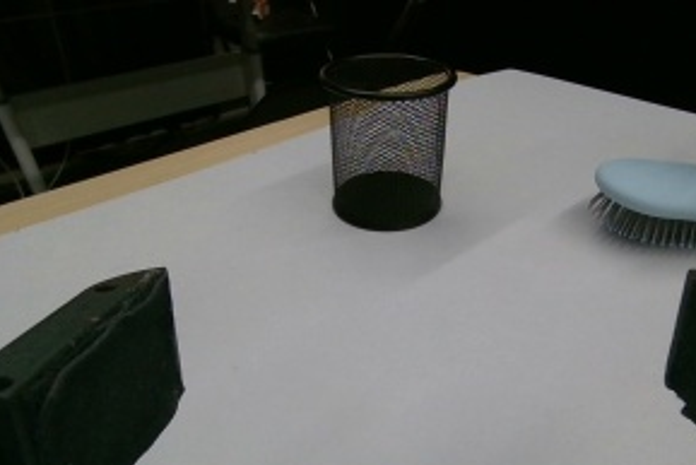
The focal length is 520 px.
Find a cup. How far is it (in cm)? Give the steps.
Location: (381, 205)
Edges: (388, 54), (388, 230)
Apparent span = 230 - 54 = 176 px
Physical span ≈ 12.8 cm
Distance from the camera = focal length × physical span / apparent span = 520 × 12.8 / 176 = 37.8 cm
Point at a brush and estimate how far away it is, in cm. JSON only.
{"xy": [668, 203], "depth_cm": 34.1}
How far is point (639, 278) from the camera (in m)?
0.331
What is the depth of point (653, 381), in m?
0.264
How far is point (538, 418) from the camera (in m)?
0.246
